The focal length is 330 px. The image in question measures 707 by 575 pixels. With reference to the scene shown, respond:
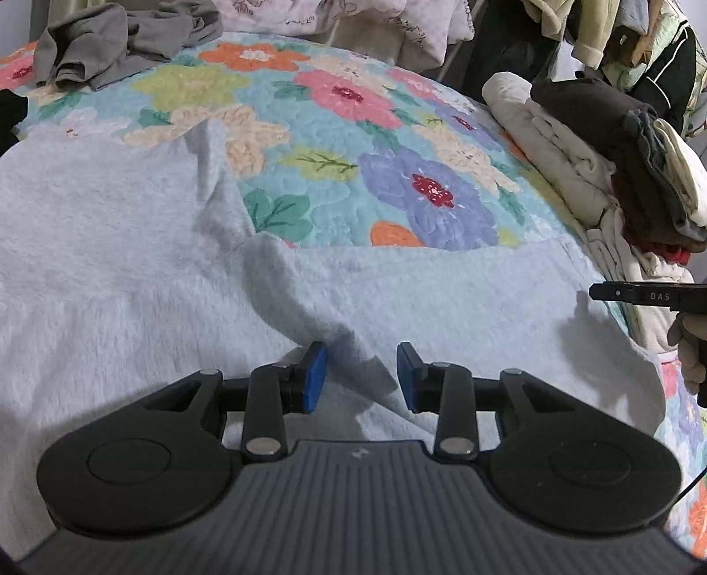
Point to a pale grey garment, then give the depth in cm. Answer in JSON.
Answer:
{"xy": [133, 248], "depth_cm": 15.3}

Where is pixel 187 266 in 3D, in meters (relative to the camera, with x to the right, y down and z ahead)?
(-0.090, -0.005, 0.160)

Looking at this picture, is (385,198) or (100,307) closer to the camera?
(100,307)

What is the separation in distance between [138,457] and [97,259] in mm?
137

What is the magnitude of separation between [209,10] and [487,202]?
595mm

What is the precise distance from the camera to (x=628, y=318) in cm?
34.2

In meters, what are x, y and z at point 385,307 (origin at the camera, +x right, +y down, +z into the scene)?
(0.017, 0.019, 0.200)

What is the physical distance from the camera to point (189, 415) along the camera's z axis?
67mm

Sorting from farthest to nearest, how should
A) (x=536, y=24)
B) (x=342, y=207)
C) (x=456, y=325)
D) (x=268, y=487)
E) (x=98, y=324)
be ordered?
1. (x=536, y=24)
2. (x=342, y=207)
3. (x=456, y=325)
4. (x=98, y=324)
5. (x=268, y=487)

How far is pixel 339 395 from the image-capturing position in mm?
142

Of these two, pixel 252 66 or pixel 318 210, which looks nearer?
pixel 318 210

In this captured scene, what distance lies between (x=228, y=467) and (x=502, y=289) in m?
0.25

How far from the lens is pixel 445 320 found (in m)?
0.21

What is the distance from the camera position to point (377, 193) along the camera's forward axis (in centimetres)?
28.0

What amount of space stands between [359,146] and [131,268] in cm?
25.3

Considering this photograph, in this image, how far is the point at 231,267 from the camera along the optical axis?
165mm

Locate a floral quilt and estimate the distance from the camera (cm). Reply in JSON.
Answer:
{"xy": [336, 146], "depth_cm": 30.7}

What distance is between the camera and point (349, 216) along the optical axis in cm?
24.6

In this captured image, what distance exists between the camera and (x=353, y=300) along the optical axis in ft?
0.64
